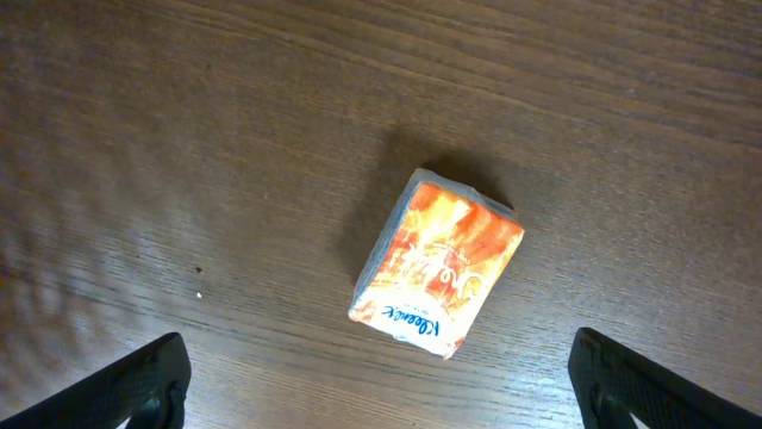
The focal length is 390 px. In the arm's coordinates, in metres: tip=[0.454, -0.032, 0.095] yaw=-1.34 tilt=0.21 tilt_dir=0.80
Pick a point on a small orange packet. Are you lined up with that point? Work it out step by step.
Small orange packet: pixel (448, 242)
Where the gripper would land: (401, 245)
Offset right in the picture ~ 0.020 m
Offset up in the picture ~ 0.002 m
Picture right, in the arm's axes = (cos(yaw), sin(yaw)) = (cos(-1.34), sin(-1.34)) = (0.229, -0.973)
Picture up, in the arm's axes = (-sin(yaw), cos(yaw)) = (0.973, 0.229)
Move = offset right * picture right + offset up * picture up = 0.020 * (0.229, -0.973) + 0.002 * (0.973, 0.229) = (0.007, -0.019) m
New position = tip + move = (0.454, -0.032) + (0.007, -0.019) = (0.461, -0.051) m
Length of the move = sqrt(0.007**2 + (-0.019)**2) = 0.02025 m
Lined up (within 0.02 m)? 0.02025 >= 0.02, so no
